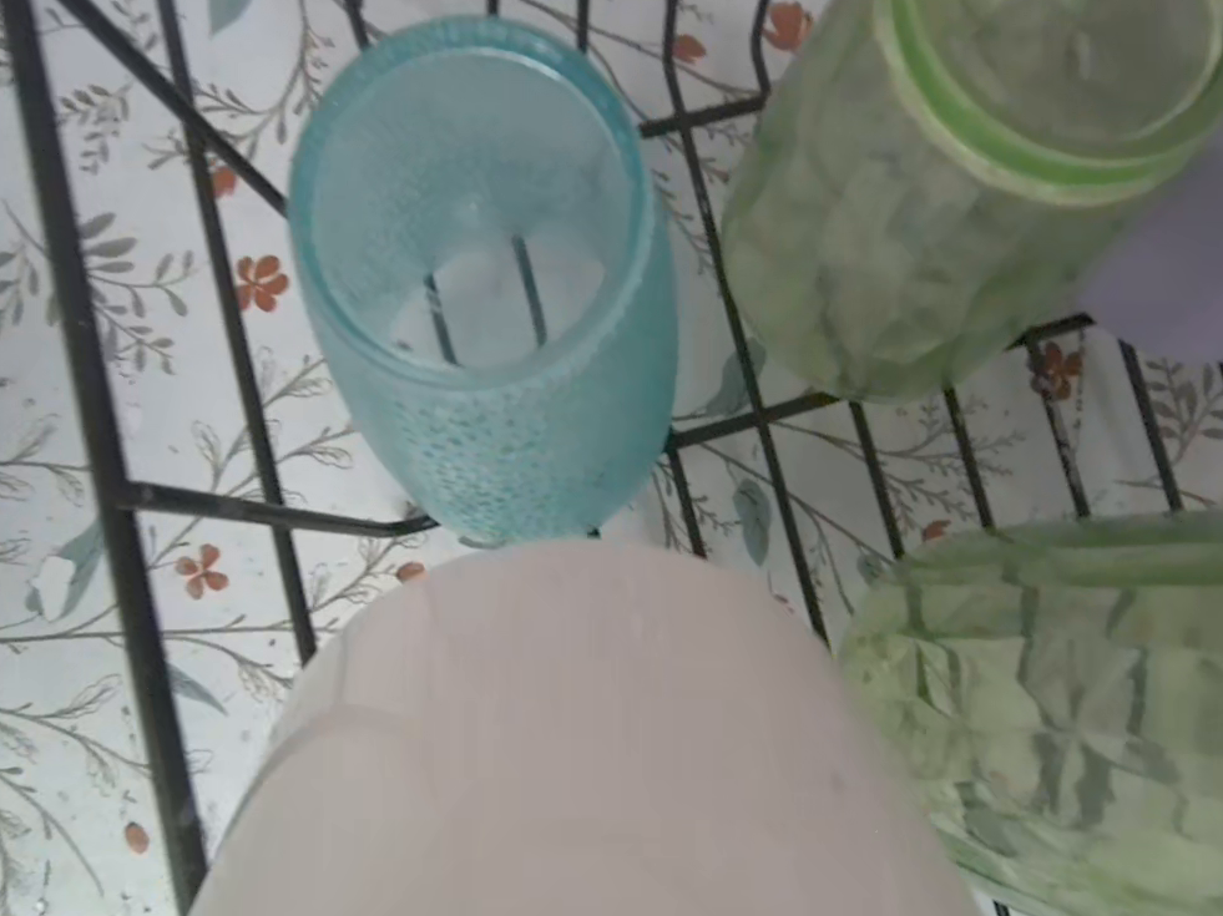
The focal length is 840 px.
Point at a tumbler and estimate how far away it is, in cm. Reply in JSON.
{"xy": [515, 467], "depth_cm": 14.3}
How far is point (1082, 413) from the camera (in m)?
0.25
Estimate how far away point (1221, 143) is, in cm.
17.0
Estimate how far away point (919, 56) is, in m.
0.13
